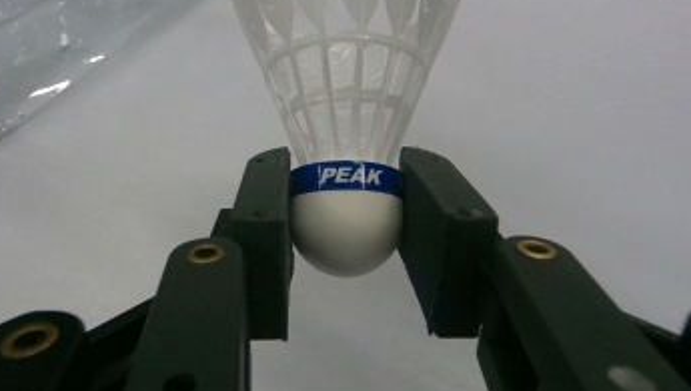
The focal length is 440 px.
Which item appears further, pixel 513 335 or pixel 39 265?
pixel 39 265

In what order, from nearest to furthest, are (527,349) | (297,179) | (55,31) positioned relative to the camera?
(527,349) → (297,179) → (55,31)

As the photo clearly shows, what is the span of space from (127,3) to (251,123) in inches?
6.47

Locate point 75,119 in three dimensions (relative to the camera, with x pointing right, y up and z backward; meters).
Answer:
(-0.157, 0.044, -0.240)

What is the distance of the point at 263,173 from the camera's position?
9.6 cm

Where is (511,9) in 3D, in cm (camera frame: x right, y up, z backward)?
(10.3, 11.6, -27.7)

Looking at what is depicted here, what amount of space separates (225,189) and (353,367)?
102 millimetres

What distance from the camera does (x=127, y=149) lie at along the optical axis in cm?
22.6

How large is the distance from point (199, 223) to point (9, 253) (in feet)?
0.301

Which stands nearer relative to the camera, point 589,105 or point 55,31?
point 589,105

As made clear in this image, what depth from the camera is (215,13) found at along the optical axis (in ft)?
0.954

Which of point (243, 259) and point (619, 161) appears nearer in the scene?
point (243, 259)

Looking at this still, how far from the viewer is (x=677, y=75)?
9.37 inches

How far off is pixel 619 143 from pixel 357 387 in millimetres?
167

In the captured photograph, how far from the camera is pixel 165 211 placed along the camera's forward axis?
0.666ft

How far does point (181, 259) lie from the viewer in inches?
2.74

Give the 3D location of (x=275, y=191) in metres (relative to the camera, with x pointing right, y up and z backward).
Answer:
(-0.014, 0.001, -0.087)

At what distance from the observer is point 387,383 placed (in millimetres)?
159

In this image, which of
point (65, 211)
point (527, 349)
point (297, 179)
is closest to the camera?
point (527, 349)

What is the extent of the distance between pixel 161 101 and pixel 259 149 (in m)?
0.073

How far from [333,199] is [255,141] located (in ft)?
0.457

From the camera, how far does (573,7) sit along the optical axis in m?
0.275

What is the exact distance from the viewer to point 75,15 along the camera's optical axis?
29.9 cm
